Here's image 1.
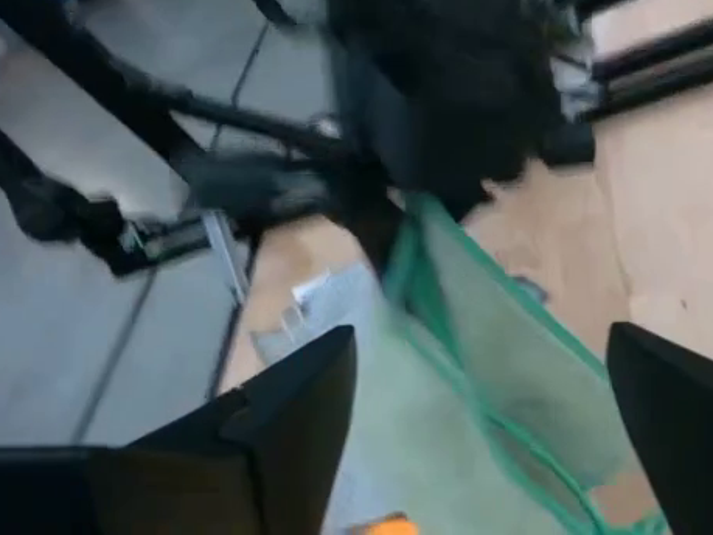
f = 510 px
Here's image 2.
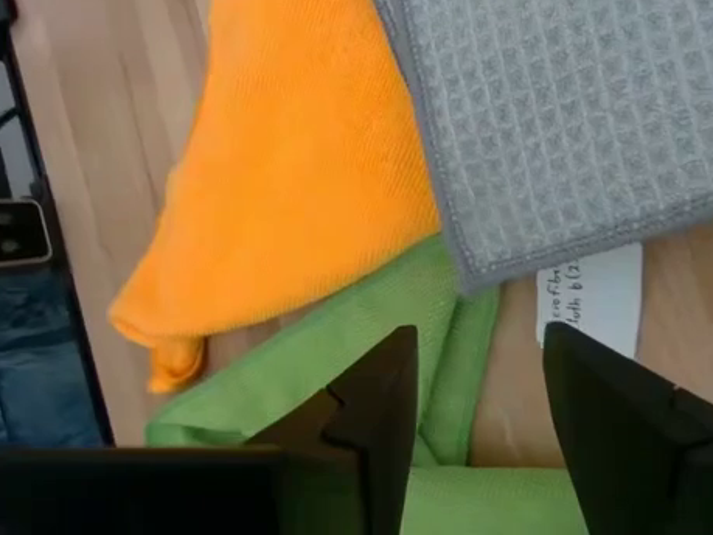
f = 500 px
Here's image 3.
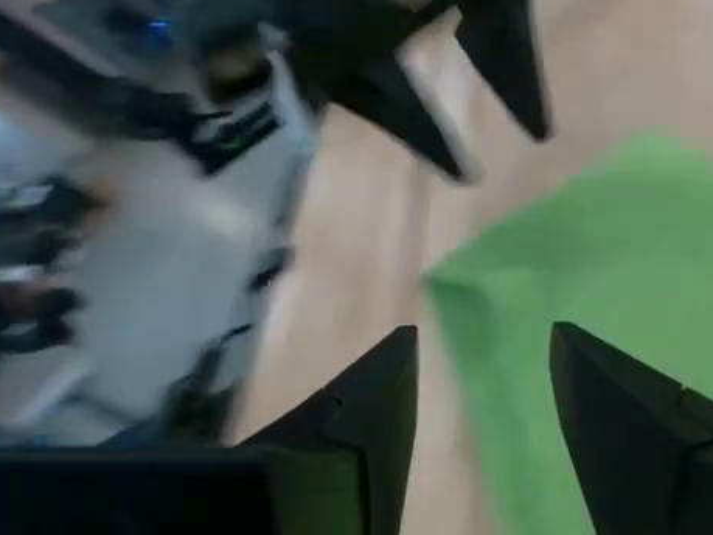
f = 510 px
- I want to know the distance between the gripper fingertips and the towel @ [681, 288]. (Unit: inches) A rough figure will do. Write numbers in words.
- six inches
